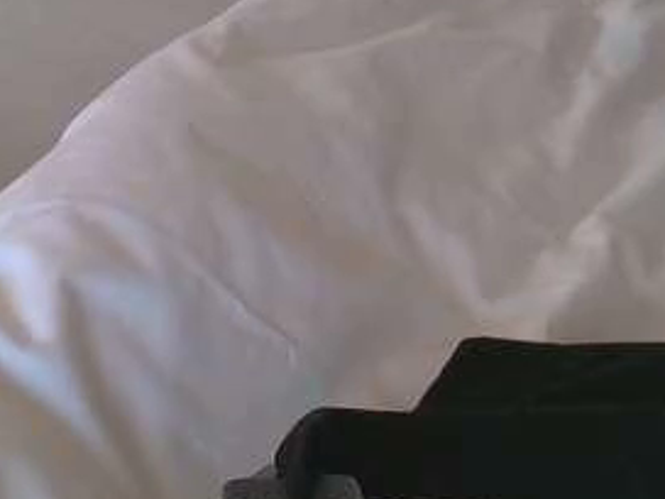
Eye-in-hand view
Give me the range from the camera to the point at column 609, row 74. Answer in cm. Close to 81.6 cm.
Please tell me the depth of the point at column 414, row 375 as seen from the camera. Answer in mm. About 431 mm from the camera.
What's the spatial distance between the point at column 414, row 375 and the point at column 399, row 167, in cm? Just about 15.6 cm.
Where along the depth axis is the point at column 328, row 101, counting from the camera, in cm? Somewhere near 57.3 cm.
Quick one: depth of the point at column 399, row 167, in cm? 55.0 cm, roughly.
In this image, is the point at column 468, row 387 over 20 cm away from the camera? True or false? True
